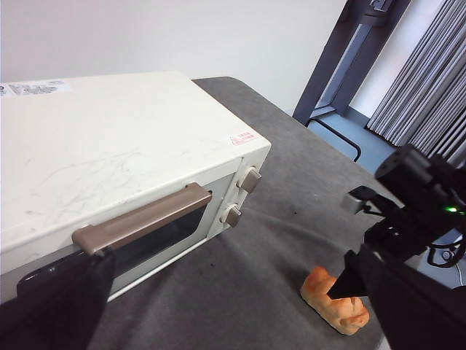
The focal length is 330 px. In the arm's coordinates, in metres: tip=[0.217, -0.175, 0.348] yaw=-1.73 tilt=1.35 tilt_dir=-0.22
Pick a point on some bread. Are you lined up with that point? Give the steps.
Bread: pixel (333, 302)
Where the gripper would land if lowered vertically: below the image
Gap right in the image ≈ 0.227 m
Gap up in the image ≈ 0.221 m
Image right, in the arm's axes = (cos(yaw), sin(yaw)) = (cos(-1.73), sin(-1.73)) = (-0.159, -0.987)
Image up, in the arm's axes = (-sin(yaw), cos(yaw)) = (0.987, -0.159)
Move = gap right × image right + gap up × image up = 0.227 × (-0.159, -0.987) + 0.221 × (0.987, -0.159) = (0.182, -0.259) m
Target = tip + move = (0.217, -0.175) + (0.182, -0.259) = (0.399, -0.434) m
Length of the move = √(0.182² + (-0.259)²) = 0.317 m
Lined up (within 0.02 m)? 0.317 ≥ 0.02, so no
